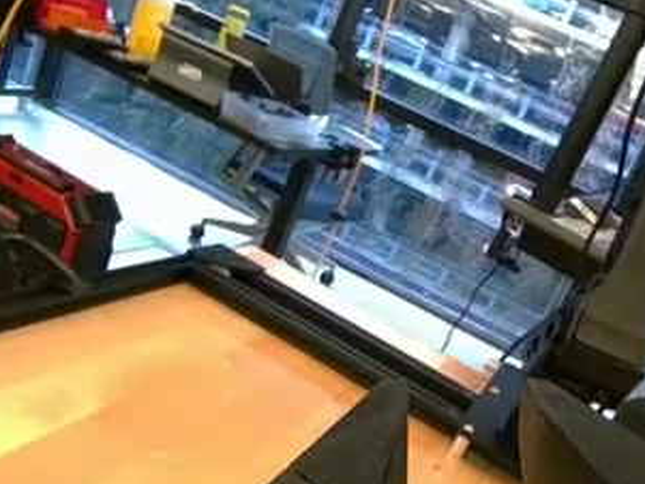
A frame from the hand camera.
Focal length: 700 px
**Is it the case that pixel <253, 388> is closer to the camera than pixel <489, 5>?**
Yes

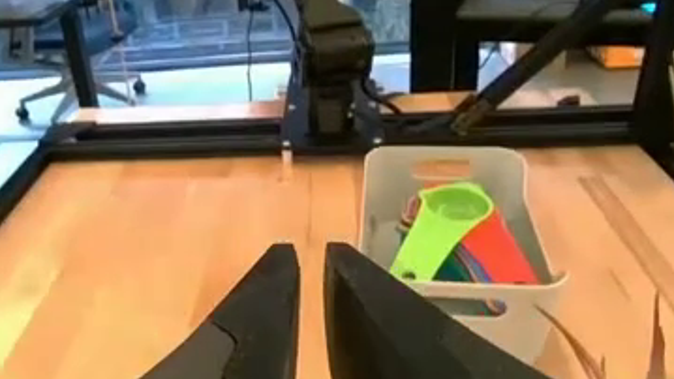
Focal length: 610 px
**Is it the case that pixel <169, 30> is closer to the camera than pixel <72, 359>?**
No

